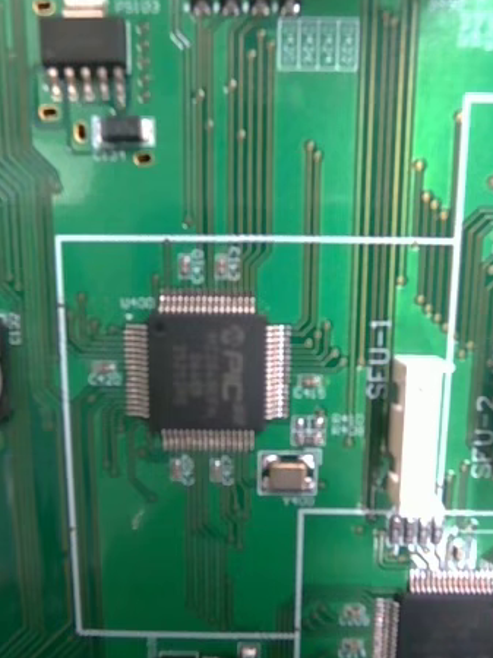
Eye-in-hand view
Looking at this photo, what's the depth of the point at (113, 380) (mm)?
Around 49 mm.

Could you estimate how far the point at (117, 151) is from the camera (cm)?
Depth: 4.7 cm.

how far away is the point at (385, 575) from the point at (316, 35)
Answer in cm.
I'd say 4.5 cm.

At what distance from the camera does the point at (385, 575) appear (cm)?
5.0 cm, roughly.

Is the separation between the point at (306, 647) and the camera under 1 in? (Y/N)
N.

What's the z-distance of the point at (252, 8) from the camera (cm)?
It's roughly 4.6 cm from the lens.

